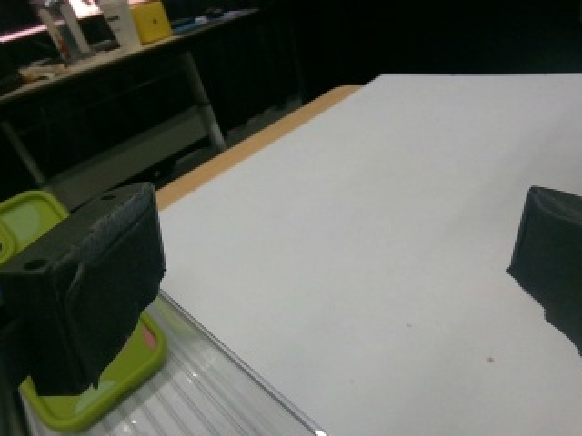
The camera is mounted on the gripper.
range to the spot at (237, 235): 36.5 cm
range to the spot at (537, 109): 43.4 cm
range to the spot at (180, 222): 41.2 cm
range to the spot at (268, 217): 38.1 cm
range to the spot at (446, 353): 21.5 cm
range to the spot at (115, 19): 120.7 cm
